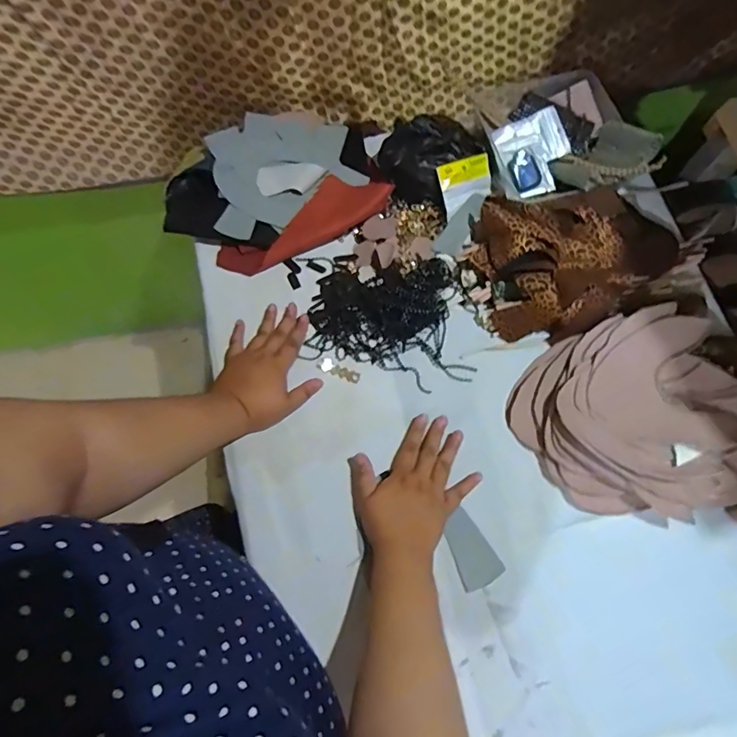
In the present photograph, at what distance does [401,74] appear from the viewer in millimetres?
739

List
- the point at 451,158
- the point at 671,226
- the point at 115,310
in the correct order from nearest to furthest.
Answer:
the point at 451,158
the point at 671,226
the point at 115,310

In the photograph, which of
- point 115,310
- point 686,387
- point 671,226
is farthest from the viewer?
point 115,310

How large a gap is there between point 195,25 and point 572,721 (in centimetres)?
94.8

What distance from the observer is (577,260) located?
23.62 inches

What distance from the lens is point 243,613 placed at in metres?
0.43

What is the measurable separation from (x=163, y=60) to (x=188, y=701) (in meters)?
0.74

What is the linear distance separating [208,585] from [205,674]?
0.15 meters

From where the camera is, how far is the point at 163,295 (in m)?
1.38

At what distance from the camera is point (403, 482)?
579 mm

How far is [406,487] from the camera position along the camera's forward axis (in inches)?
22.70

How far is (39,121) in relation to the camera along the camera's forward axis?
71.8 cm

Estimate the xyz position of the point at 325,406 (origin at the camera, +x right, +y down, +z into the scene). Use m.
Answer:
(-0.055, 0.048, 0.633)

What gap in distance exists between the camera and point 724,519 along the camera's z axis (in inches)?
22.69

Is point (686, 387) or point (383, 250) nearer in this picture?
point (686, 387)

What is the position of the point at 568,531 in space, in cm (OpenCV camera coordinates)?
(23.9, 19.2, 58.3)

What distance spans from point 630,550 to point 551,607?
11.5cm

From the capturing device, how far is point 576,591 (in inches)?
22.50

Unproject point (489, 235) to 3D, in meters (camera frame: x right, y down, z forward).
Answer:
(0.164, -0.180, 0.636)

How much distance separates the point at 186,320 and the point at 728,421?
134.7cm

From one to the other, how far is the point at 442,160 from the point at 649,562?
0.56m

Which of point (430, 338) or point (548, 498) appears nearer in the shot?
point (548, 498)
